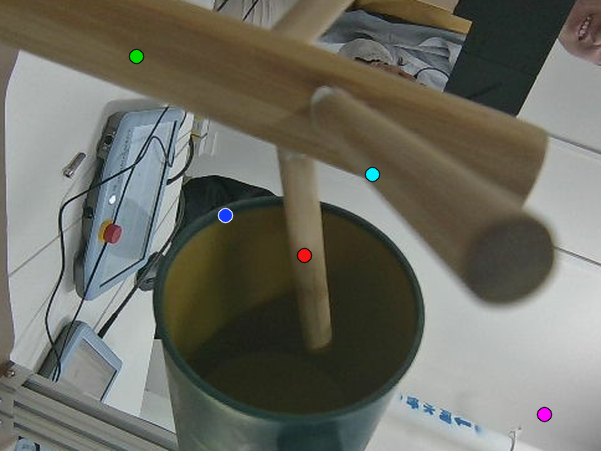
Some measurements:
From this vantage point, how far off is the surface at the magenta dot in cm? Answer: 273.6 cm.
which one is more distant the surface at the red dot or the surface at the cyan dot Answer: The surface at the red dot.
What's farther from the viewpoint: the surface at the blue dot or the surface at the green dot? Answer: The surface at the blue dot.
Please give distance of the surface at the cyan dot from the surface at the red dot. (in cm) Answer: 8.3 cm.
